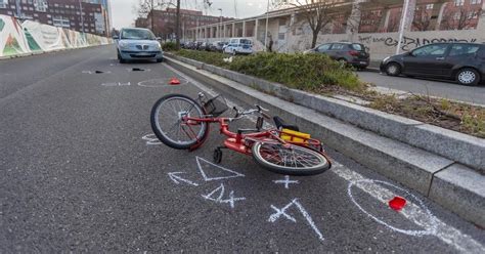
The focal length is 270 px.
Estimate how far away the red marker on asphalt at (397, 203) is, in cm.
226.5
